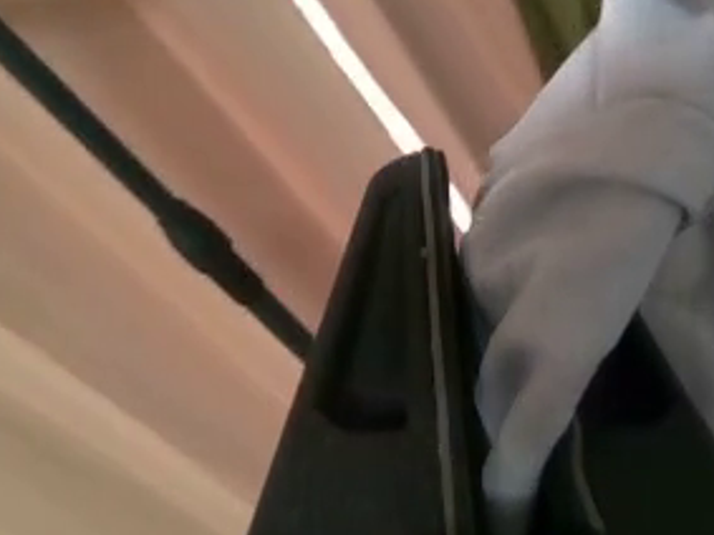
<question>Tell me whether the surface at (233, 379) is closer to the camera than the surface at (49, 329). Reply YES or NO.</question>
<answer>NO</answer>
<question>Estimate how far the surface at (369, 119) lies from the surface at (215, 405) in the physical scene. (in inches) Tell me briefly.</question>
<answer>approx 15.6 inches</answer>
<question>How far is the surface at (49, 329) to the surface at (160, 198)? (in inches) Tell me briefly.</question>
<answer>About 12.3 inches.</answer>
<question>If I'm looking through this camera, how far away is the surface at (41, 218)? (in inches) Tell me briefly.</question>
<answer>30.1 inches from the camera.</answer>
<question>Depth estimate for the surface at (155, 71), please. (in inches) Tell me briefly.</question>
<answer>28.1 inches.</answer>
